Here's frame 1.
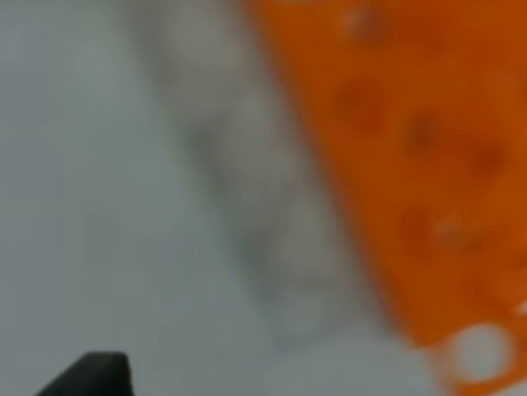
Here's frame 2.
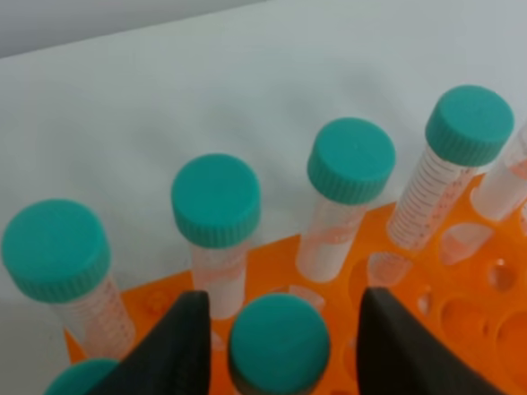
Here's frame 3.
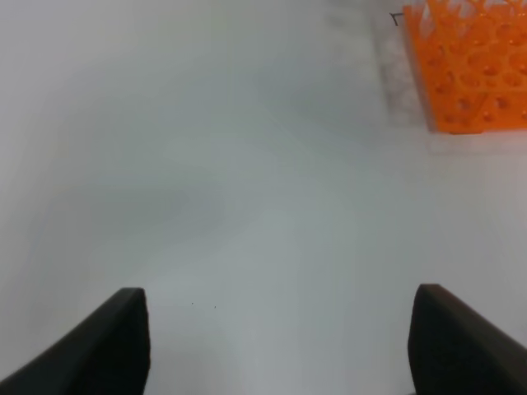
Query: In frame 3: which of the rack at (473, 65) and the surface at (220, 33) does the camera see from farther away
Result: The surface at (220, 33)
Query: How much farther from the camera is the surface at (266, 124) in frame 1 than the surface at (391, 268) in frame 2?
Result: 8.5 cm
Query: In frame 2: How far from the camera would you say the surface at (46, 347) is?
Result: Around 21.9 cm
